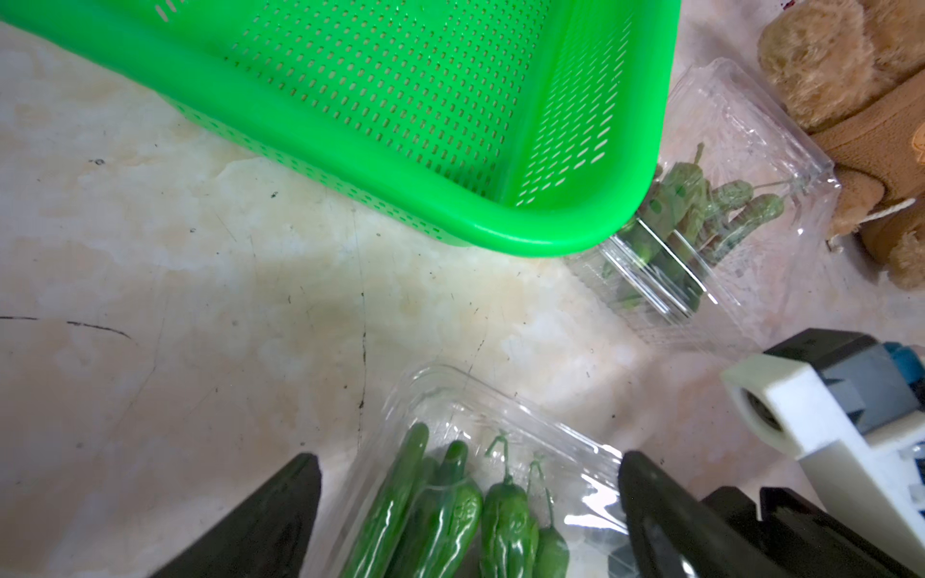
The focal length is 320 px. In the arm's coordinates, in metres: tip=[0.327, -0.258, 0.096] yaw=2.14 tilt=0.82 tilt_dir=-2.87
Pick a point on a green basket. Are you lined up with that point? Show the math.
Green basket: at (477, 115)
Where the gripper would land if it went straight down: (420, 438)
Error right in the picture ≈ 0.031 m
Error up in the picture ≈ 0.194 m
Picture right, in the arm's axes = (cos(yaw), sin(yaw)) = (cos(2.14), sin(2.14)) = (-0.539, 0.842)
Picture up, in the arm's axes = (-sin(yaw), cos(yaw)) = (-0.842, -0.539)
Move = error right × picture right + error up × picture up = 0.031 × (-0.539, 0.842) + 0.194 × (-0.842, -0.539) = (-0.180, -0.078) m
Goal = tip + move = (0.327, -0.258) + (-0.180, -0.078) = (0.147, -0.336) m
Length of the move = √((-0.180)² + (-0.078)²) = 0.196 m
Lined up (within 0.02 m)? 0.196 ≥ 0.02, so no
